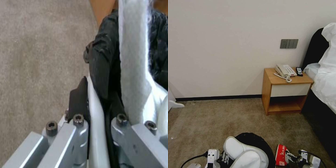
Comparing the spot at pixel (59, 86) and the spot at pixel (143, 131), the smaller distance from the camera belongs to the spot at pixel (143, 131).
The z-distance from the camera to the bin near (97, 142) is 95 millimetres.
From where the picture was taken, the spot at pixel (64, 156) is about 67 millimetres away.
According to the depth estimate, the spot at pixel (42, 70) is 527 millimetres from the camera.
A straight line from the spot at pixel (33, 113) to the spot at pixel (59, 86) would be 126 millimetres long.
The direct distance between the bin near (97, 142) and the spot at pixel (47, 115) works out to 390 millimetres.
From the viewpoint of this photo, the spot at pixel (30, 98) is 462 millimetres away.
